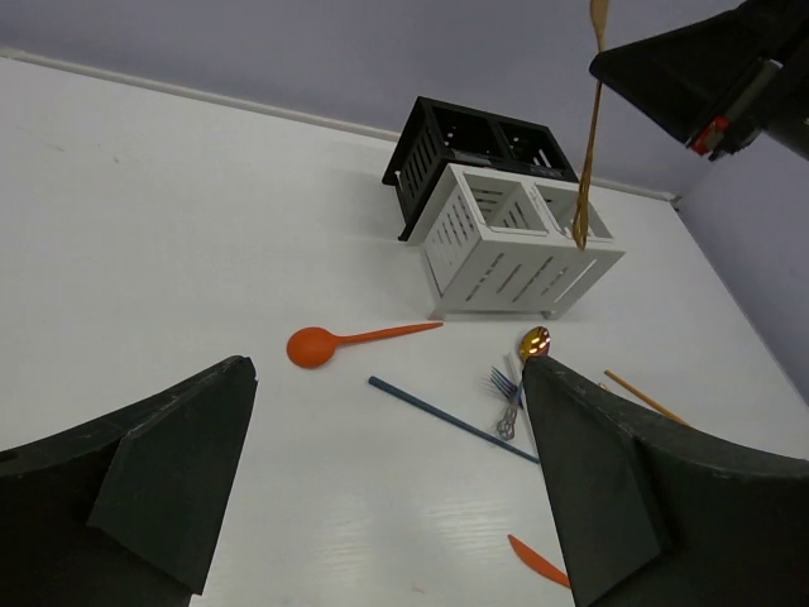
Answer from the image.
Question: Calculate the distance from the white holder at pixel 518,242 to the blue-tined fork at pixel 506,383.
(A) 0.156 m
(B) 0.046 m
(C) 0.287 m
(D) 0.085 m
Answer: (A) 0.156 m

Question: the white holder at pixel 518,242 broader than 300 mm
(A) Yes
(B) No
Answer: (B) No

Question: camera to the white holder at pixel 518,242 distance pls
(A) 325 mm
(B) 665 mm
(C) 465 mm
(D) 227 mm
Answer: (C) 465 mm

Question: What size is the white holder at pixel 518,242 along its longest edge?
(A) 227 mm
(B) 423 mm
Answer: (A) 227 mm

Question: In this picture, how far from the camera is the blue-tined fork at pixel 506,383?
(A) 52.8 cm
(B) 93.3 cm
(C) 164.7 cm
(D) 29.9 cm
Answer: (A) 52.8 cm

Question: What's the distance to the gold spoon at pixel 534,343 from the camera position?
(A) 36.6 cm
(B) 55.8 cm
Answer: (B) 55.8 cm

